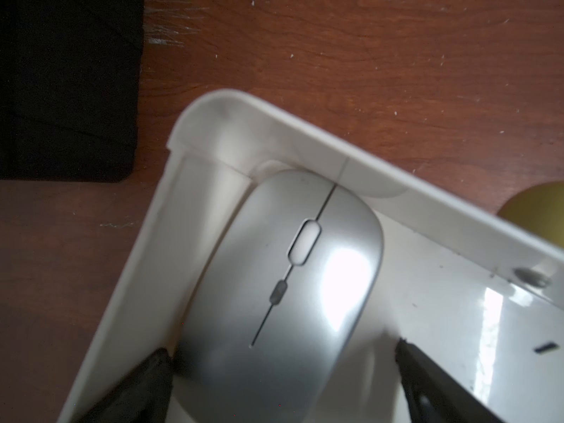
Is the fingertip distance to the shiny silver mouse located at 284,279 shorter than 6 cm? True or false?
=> True
